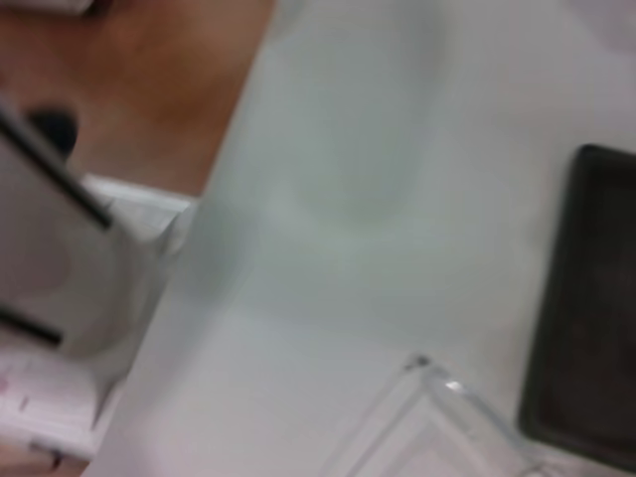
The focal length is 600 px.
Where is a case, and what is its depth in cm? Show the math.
Pixel: (586, 318)
Endpoints: (576, 153), (576, 453)
Size in the image = 453 − 153 = 300 px
True size ≈ 15.3 cm
Distance = focal length × true size ÷ size in the image = 600 × 15.3 ÷ 300 = 30.6 cm
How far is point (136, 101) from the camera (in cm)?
132.1
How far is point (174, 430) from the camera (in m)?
0.290
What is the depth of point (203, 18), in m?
1.392
